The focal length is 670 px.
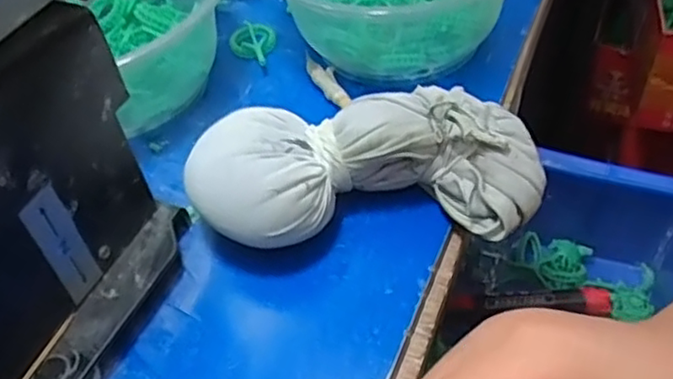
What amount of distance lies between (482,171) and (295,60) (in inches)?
5.41

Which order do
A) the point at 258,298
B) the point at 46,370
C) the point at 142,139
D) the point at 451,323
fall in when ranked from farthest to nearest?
the point at 451,323 → the point at 142,139 → the point at 258,298 → the point at 46,370

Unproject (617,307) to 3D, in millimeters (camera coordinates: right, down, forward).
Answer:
(159, 67, 376)

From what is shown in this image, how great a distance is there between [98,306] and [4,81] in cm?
9.4

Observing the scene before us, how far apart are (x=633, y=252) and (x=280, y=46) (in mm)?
245

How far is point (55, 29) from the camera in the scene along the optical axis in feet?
0.66

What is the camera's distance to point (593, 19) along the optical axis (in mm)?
719

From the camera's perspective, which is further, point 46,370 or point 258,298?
point 258,298

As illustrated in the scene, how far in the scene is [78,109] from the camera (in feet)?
0.72

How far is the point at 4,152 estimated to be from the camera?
19.6 centimetres

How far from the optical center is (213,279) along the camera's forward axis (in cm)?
27.1

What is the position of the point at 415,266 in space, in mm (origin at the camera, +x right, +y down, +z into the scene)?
(31, 30, 264)

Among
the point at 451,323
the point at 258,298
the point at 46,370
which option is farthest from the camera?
the point at 451,323

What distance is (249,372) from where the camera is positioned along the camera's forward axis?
0.24 meters

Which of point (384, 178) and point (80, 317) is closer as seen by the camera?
point (80, 317)

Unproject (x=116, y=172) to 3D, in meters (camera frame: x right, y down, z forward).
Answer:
(-0.081, -0.006, 0.251)

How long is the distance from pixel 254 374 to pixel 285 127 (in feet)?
0.31

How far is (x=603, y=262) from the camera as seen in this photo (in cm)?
41.1

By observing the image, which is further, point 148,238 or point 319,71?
point 319,71

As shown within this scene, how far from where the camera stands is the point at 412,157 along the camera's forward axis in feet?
0.87

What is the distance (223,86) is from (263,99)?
0.02 m

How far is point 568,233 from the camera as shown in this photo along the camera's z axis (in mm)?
410
